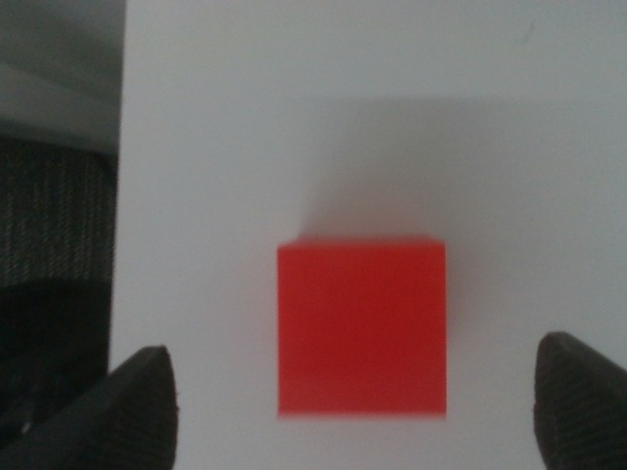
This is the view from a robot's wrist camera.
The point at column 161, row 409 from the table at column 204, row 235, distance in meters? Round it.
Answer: 0.13 m
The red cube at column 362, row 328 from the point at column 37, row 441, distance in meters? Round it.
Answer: 0.10 m
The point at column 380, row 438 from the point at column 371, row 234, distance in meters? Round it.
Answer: 0.08 m
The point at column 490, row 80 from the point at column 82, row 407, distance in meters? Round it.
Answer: 0.19 m
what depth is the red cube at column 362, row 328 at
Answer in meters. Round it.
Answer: 0.17 m
